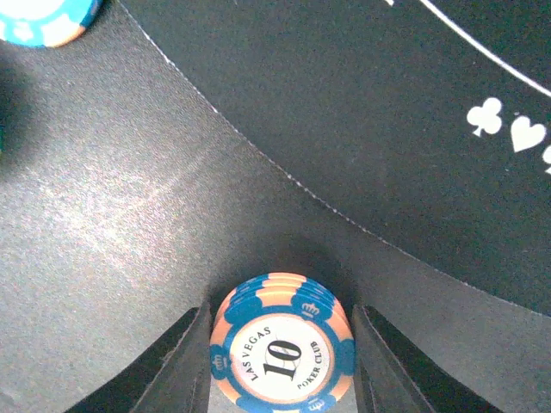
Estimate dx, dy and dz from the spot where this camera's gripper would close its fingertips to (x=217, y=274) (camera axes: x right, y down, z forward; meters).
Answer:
(-0.018, -0.014, 0.001)

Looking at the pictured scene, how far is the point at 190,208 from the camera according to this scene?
0.302 feet

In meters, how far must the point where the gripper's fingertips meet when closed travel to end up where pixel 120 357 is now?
0.052

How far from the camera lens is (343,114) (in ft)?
0.273

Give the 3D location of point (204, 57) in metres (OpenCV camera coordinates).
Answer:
(-0.016, -0.036, 0.081)

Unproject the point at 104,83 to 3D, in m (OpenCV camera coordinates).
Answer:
(-0.043, -0.032, 0.085)

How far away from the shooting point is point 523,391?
4.00 inches

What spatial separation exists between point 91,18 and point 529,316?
14.0cm

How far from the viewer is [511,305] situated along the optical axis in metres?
0.095

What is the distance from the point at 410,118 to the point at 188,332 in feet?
0.239

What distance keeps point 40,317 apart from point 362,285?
97 mm

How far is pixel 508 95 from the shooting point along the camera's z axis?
81 millimetres

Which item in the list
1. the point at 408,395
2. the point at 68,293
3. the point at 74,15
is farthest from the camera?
the point at 68,293

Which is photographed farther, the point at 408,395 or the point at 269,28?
the point at 269,28

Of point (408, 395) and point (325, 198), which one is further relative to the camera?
point (325, 198)

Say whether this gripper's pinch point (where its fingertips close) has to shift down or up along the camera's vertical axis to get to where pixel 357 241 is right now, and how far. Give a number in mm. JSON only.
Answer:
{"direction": "up", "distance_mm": 24}

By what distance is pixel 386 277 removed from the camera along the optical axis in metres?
0.095

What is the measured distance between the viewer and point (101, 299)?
0.100m

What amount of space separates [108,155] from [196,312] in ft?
0.157

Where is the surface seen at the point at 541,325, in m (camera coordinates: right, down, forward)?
(0.078, 0.034, 0.096)

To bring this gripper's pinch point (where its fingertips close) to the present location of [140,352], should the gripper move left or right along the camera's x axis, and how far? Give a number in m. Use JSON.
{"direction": "left", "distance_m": 0.043}

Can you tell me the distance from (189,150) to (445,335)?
9.0 centimetres

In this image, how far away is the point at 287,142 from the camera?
85mm

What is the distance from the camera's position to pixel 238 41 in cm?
8.0

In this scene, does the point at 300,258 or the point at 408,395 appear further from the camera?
the point at 300,258

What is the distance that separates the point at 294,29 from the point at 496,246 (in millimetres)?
77

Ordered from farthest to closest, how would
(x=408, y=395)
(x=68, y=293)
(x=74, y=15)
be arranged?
1. (x=68, y=293)
2. (x=74, y=15)
3. (x=408, y=395)
